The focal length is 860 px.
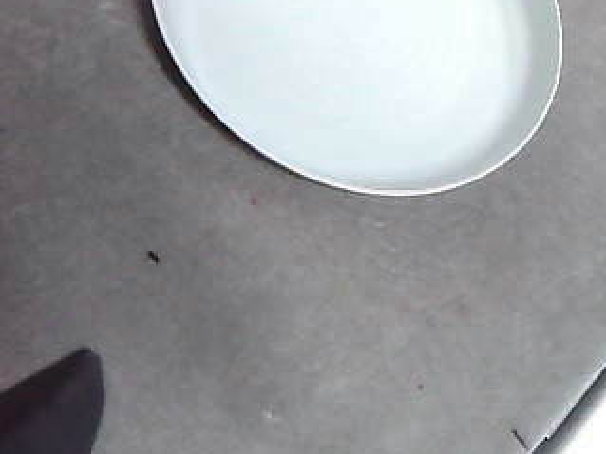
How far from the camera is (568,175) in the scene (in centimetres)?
38.7

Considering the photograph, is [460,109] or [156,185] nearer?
[156,185]

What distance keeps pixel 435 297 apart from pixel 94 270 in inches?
5.19

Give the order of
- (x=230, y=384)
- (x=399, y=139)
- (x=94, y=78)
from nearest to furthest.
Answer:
1. (x=230, y=384)
2. (x=94, y=78)
3. (x=399, y=139)

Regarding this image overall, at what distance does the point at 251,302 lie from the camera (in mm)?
334

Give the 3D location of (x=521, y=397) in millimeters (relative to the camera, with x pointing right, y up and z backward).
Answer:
(89, -70, -349)

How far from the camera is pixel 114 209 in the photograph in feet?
1.088

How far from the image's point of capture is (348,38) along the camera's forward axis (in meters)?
0.375

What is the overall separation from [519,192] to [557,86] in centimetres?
6.3

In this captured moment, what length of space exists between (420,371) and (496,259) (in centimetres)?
6.1

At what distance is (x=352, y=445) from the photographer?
32.8cm

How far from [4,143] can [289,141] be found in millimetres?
103

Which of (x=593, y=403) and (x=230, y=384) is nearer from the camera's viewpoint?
(x=230, y=384)

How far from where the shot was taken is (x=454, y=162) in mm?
366

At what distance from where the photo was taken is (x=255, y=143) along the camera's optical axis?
34.0 centimetres

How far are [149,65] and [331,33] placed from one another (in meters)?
0.079

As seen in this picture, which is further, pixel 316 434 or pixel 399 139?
pixel 399 139

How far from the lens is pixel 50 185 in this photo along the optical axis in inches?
12.94

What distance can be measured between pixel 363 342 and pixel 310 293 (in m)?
0.028

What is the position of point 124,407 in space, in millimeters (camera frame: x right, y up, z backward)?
(-60, -61, -313)

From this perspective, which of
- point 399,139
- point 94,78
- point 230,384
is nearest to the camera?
point 230,384

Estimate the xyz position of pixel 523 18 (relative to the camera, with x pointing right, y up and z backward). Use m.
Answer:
(0.105, 0.100, -0.398)

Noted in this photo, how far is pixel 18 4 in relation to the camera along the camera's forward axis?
0.346 metres
